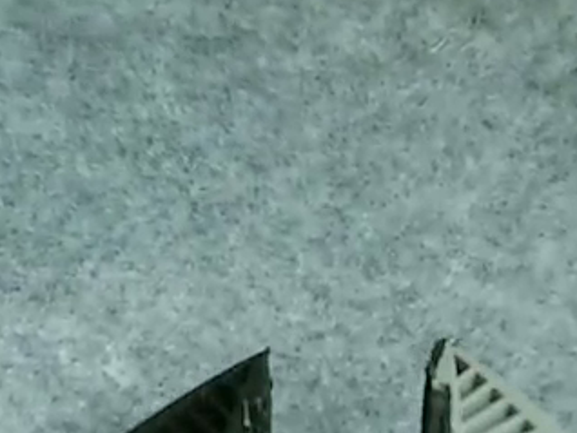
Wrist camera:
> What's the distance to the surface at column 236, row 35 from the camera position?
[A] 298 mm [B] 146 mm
[B] 146 mm
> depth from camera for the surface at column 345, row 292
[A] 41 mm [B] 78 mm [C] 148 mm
[C] 148 mm
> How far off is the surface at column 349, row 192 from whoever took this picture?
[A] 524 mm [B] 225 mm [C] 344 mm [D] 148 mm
[D] 148 mm
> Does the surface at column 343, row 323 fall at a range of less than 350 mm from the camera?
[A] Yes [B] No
[A] Yes
